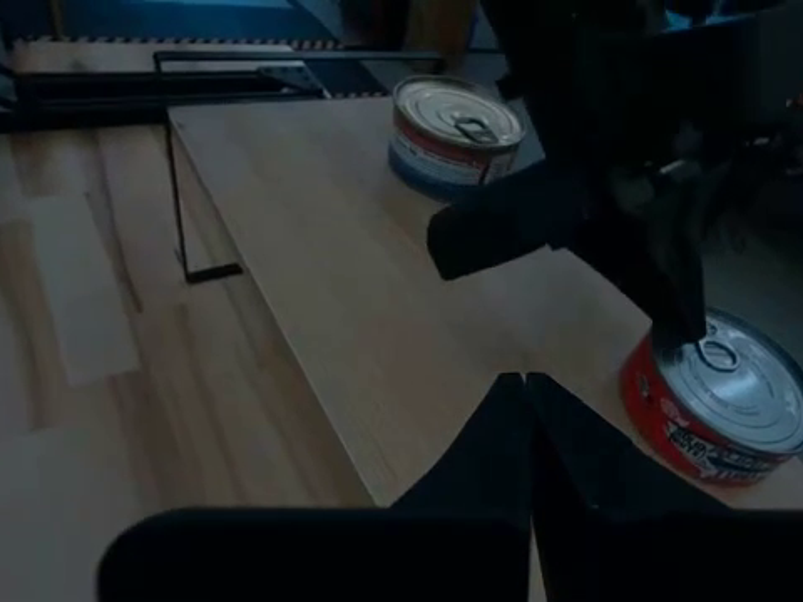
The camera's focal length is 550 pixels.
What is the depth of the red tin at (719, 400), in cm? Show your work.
Real span ≈ 6.5 cm
Endpoints: (682, 345), (768, 472)
Span in pixels = √((768 − 682)² + (472 − 345)²) = 153 px
Depth = focal length × real span ÷ span in pixels = 550 × 6.5 ÷ 153 = 23.4 cm
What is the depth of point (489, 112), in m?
0.36
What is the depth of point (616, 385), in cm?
27.2
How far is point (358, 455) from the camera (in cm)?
21.0
